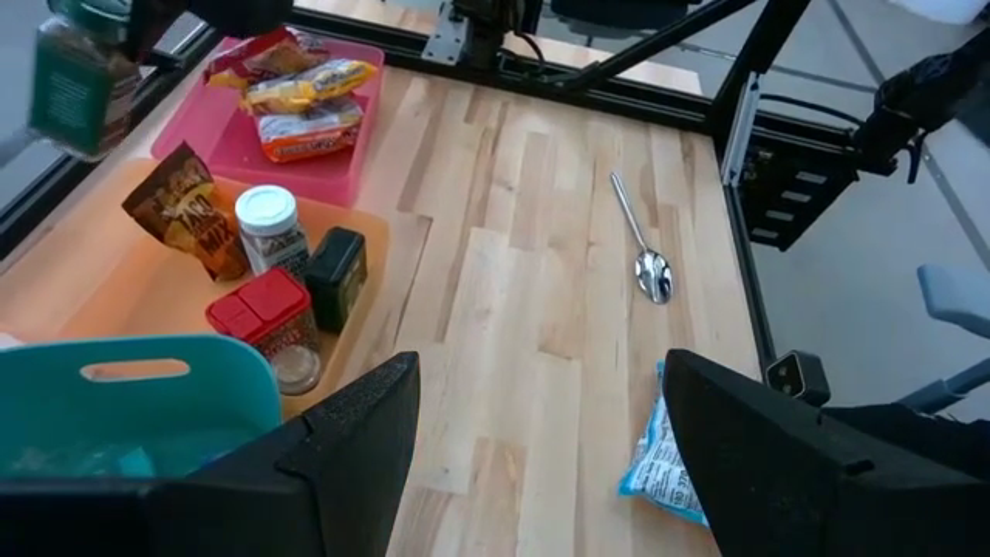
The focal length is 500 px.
Relative to my fingers, the red-lidded tin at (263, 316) is on my left.
Only counting the approach direction, the brown packet is forward of the fingertip plane by 0.313m.
Relative to my fingers, the brown packet is on my left.
Measured against the claw, the white-lidded jar lies left.
The approach-axis offset between the TCP and the red-lidded tin is 0.237m.
The separation between the fingertips and the dark box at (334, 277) measures 0.316m.
